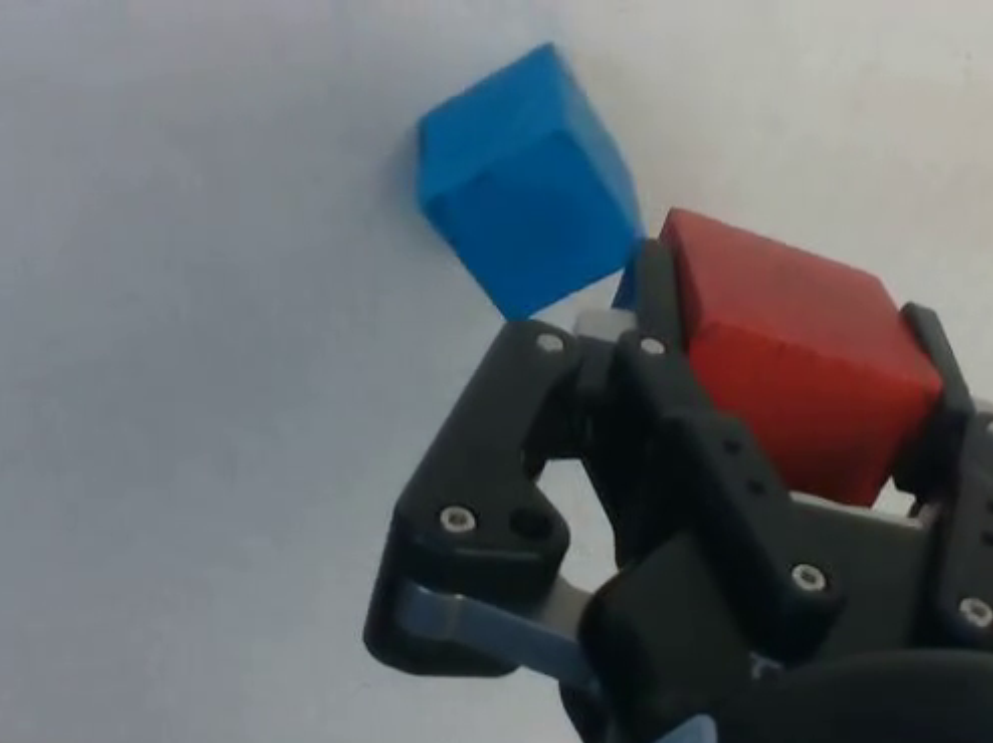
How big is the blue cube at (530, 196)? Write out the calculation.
Physical span ≈ 6.8 cm
Edge pixels: (468, 91), (583, 286)
Span in the image = sqrt((583 - 468)^2 + (286 - 91)^2) = 226 px
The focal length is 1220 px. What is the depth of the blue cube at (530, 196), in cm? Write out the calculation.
Distance from the camera = focal length * physical span / span in the image = 1220 * 6.8 / 226 = 36.7 cm
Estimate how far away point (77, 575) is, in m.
0.503
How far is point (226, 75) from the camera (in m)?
0.362
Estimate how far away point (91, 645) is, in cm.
53.4
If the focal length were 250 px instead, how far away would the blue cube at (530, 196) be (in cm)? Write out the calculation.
Distance from the camera = focal length * physical span / span in the image = 250 * 6.8 / 226 = 7.5 cm
